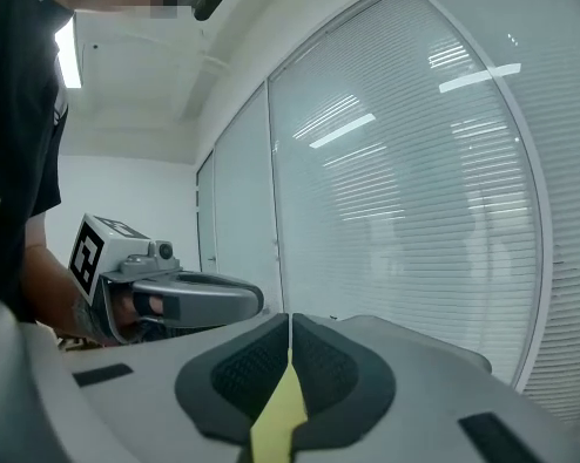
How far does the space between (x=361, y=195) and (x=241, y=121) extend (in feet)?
4.29

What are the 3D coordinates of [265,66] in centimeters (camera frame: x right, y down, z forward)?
(-19.0, -130.6, 108.5)

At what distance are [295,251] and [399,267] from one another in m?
0.52

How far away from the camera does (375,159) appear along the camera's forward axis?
1.950 ft

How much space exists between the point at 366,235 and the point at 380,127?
413mm

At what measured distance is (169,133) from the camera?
7.917 ft

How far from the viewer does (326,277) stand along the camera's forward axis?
0.79 metres

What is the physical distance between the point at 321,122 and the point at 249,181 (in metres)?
0.68

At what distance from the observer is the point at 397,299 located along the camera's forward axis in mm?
554

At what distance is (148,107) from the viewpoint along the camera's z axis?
2.10 metres

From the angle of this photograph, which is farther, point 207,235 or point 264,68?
point 207,235

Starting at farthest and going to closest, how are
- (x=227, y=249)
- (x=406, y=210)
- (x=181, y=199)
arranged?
(x=181, y=199) → (x=227, y=249) → (x=406, y=210)

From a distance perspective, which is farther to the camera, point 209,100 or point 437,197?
point 209,100

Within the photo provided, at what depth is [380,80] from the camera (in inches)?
20.72

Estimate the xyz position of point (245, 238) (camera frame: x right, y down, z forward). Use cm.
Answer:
(-33.2, 5.4, 131.5)

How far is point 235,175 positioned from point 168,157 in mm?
1904

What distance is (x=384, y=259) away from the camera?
59.2cm

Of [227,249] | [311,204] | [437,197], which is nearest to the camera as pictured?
[437,197]

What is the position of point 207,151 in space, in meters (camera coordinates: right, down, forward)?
(-1.108, -1.065, 2.124)

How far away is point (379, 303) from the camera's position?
0.60 m

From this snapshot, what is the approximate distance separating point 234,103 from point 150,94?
182.2cm

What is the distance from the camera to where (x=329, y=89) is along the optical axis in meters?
0.71

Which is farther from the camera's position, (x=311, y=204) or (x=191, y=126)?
(x=191, y=126)
